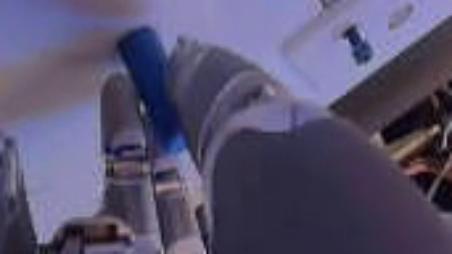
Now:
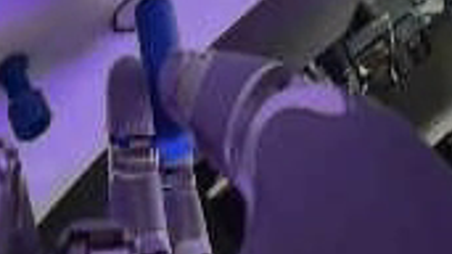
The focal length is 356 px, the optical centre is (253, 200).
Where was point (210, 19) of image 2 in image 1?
[418, 28]
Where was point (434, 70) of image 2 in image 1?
out of view
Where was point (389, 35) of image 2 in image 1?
out of view
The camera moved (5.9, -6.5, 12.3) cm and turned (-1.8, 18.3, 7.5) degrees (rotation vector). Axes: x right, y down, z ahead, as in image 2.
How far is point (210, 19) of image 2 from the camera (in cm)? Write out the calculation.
Match in image 1: (418, 28)
Lens distortion: too large to triangulate
Estimated depth ≈ 19.3 cm
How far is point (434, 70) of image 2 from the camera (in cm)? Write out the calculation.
Match in image 1: out of view, so can't triangulate
Estimated depth ≈ 136.1 cm
